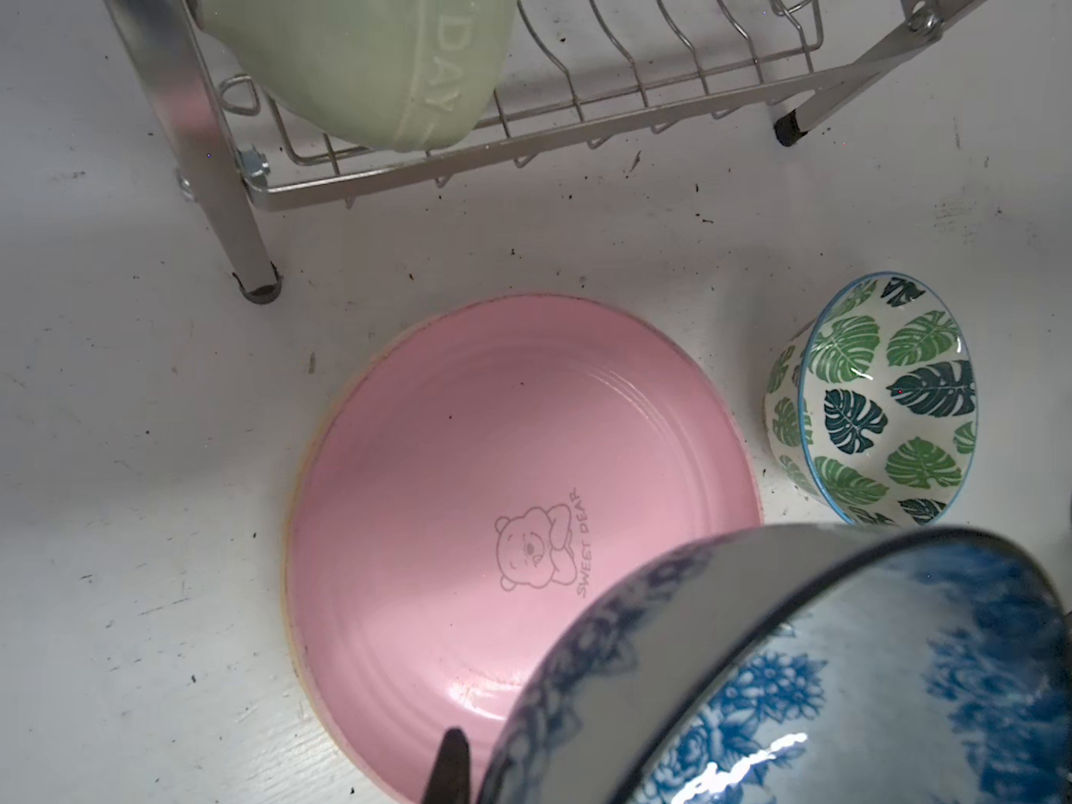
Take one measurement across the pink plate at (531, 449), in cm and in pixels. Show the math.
Real size ≈ 19.1 cm
Edge pixels: (307, 690), (672, 343)
Size in pixels = √((672 − 307)² + (690 − 343)²) = 504 px
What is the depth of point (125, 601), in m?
0.20
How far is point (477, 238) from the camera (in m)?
0.25
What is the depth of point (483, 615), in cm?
22.4
